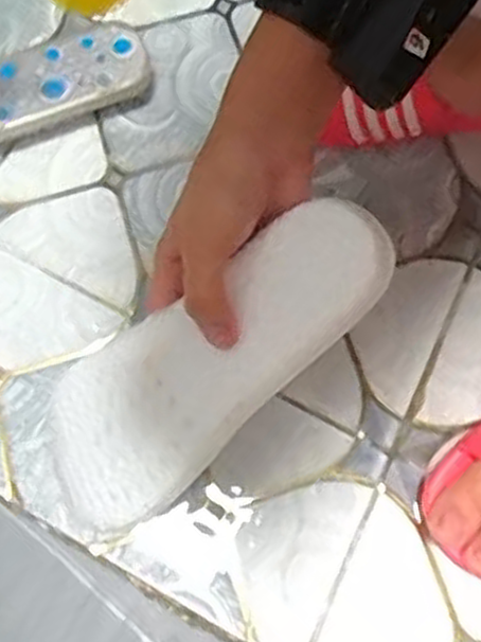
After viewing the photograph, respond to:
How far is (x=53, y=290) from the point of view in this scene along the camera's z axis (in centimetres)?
49.4

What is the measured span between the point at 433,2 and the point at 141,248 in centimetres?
25.4

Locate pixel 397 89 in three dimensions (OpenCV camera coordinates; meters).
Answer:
(0.064, -0.095, 0.316)

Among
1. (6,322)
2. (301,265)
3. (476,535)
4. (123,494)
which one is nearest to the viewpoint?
(301,265)

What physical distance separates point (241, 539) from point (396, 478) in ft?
0.312

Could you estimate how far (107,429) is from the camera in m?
0.400

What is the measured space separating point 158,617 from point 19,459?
0.378ft

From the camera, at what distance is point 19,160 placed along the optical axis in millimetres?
512

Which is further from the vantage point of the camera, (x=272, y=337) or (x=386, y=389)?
(x=386, y=389)

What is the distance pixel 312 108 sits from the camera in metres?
0.351

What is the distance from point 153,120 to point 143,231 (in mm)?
80

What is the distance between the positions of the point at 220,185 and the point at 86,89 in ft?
0.630

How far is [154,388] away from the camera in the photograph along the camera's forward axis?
0.381 meters

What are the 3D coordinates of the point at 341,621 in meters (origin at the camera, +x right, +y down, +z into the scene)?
(0.053, 0.158, 0.456)

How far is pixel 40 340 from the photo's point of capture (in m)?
0.488

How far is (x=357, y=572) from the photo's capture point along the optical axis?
0.461 metres

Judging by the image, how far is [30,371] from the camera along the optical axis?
483mm

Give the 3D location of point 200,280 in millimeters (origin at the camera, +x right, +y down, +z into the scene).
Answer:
(-18, -19, 347)

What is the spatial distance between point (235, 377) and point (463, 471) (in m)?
0.163

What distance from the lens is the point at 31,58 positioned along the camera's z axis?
492 mm

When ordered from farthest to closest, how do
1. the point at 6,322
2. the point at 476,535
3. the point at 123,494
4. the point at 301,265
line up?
1. the point at 6,322
2. the point at 476,535
3. the point at 123,494
4. the point at 301,265

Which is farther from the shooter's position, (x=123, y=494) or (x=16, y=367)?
(x=16, y=367)

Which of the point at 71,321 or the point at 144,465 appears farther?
the point at 71,321
